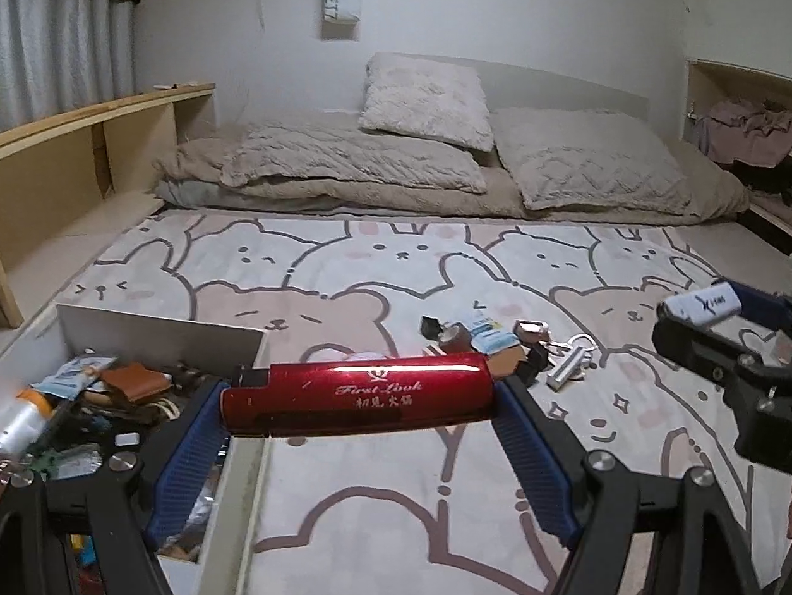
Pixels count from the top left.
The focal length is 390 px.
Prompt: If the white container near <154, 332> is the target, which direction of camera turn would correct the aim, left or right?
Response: left

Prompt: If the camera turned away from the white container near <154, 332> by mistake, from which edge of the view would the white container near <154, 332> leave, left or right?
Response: left

